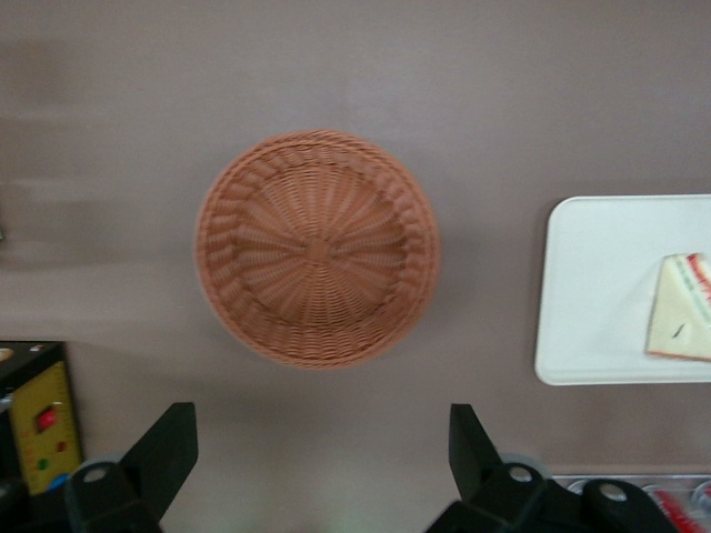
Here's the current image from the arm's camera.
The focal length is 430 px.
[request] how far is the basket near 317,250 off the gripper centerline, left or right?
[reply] It comes to 39 mm to the left.
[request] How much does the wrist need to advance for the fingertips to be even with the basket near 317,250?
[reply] Around 402 mm forward.
